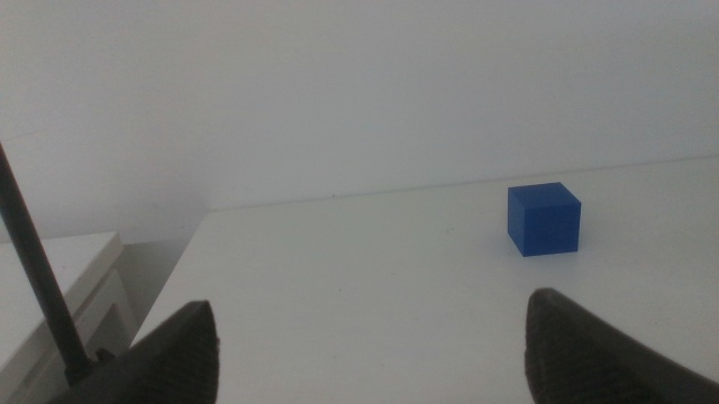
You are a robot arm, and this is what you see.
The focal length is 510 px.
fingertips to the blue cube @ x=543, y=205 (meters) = 0.377
